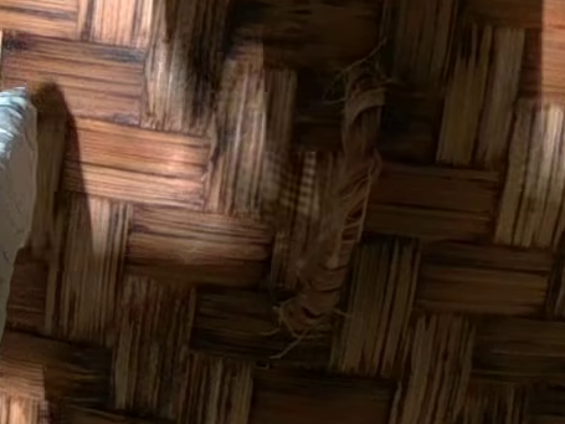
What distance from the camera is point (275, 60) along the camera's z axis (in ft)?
0.493

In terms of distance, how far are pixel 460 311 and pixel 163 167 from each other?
6.6 centimetres

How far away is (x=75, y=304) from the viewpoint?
16.6cm

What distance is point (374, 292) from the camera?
0.535ft

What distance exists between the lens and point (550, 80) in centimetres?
15.1

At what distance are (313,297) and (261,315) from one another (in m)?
0.011

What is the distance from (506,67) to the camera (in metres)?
0.150

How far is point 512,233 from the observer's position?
0.521 feet

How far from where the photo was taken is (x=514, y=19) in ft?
0.484

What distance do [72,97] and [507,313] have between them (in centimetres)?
9.6

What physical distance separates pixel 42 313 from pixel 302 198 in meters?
0.059

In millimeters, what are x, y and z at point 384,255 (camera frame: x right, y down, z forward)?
(20, 8, 161)

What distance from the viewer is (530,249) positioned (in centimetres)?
16.0

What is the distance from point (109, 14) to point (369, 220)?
6.4cm

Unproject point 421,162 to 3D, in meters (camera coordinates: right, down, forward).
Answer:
(0.027, -0.010, 0.155)

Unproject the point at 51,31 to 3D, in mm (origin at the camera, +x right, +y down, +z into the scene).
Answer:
(-45, -35, 151)

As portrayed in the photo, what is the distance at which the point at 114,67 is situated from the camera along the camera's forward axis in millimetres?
152
